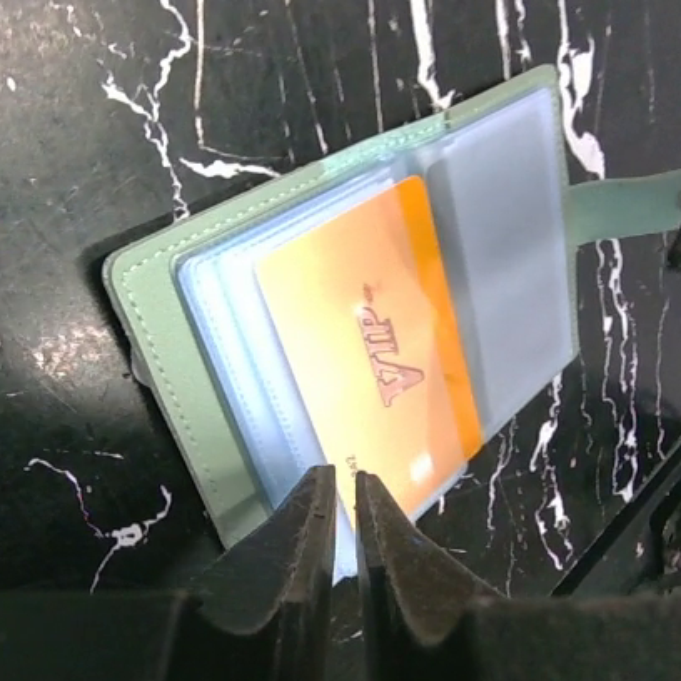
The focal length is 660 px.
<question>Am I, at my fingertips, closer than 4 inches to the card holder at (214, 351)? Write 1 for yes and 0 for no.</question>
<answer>1</answer>
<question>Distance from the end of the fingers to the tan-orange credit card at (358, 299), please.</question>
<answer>Estimated at 45 millimeters.</answer>
